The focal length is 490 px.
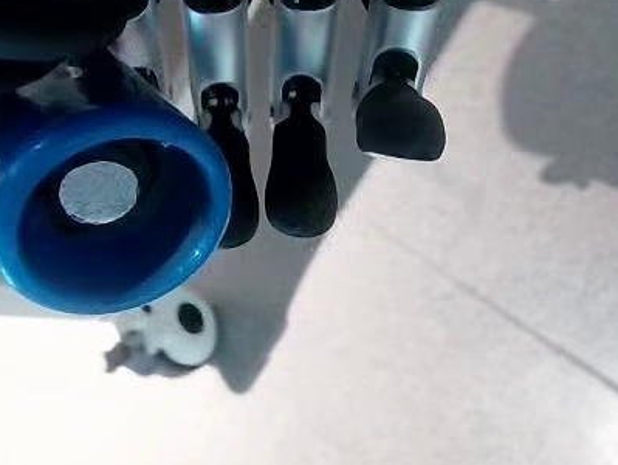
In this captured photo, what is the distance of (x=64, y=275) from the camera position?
0.212 ft

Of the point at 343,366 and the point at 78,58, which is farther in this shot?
the point at 343,366

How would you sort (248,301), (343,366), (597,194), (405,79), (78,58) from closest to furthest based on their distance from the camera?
(78,58) → (405,79) → (597,194) → (343,366) → (248,301)

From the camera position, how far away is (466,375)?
42.2cm

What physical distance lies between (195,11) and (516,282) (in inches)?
14.17

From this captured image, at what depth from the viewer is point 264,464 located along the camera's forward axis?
512 mm

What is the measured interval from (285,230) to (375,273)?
389 mm

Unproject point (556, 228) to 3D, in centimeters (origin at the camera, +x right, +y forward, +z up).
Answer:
(18.5, 40.2, 0.4)

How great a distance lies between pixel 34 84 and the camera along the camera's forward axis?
5.6 centimetres

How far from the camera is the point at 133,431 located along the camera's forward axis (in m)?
0.63

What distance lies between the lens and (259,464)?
1.687 feet

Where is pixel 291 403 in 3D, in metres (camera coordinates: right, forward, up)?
(-0.019, 0.503, -0.170)

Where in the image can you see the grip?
(104,203)

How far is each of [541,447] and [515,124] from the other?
0.24m

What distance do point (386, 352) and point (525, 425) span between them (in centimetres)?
11.4

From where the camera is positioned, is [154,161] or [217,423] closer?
[154,161]

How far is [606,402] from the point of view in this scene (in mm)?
373

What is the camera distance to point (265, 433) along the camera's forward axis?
0.52 m
